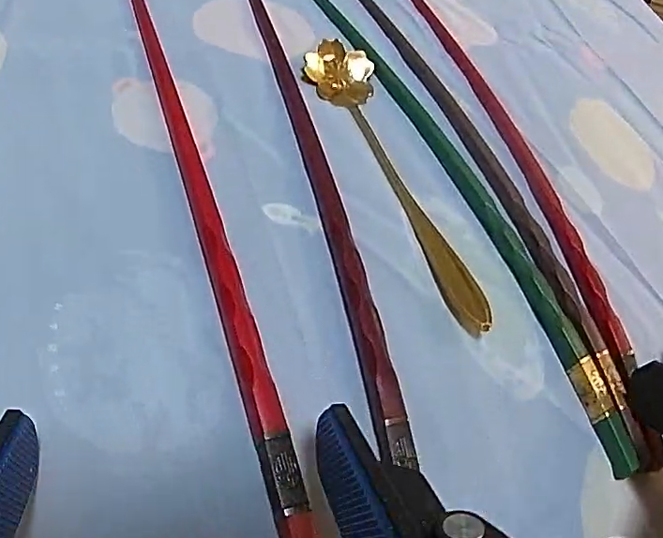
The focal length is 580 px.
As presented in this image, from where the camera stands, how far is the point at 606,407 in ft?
0.529

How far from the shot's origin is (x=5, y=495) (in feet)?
0.290

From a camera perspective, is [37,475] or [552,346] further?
[552,346]

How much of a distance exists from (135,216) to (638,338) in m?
0.174

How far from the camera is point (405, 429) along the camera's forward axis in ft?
0.461

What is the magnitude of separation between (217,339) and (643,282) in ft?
0.539

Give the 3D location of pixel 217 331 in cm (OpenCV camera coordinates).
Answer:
(-2.8, 1.6, 14.2)

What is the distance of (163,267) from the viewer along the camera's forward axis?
147mm

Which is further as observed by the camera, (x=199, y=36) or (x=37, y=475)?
(x=199, y=36)

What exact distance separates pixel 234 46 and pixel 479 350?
13.9 centimetres

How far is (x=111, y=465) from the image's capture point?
117mm

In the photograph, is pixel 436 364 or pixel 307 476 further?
pixel 436 364

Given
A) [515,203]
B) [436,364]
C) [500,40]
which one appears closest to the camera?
[436,364]

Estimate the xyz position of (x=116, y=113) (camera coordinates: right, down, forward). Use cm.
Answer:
(-6.8, -5.1, 17.2)

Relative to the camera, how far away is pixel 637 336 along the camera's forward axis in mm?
186

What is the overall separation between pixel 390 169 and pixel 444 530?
13.1cm

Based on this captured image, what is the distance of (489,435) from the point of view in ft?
0.488

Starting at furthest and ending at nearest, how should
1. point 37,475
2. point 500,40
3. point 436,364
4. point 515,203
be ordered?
point 500,40 > point 515,203 > point 436,364 > point 37,475

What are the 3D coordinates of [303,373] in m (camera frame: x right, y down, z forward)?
(-0.007, 0.026, 0.143)

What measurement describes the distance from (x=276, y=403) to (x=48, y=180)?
91mm

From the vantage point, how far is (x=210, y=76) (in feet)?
0.632

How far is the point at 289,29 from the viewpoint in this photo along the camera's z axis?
0.221m

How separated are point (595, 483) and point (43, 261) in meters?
0.169
